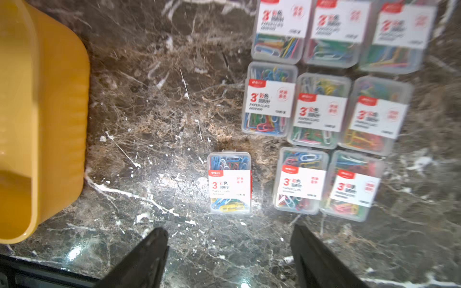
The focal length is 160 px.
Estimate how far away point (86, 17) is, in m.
0.195
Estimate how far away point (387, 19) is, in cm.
14.8
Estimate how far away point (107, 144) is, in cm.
21.9
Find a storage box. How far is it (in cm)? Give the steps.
Pixel: (50, 99)
Endpoints: (45, 14), (45, 220)
Size in pixels = 220 − 14 = 206 px
Real size ≈ 19.8 cm
Distance = focal length × real size / size in pixels = 160 × 19.8 / 206 = 15.4 cm
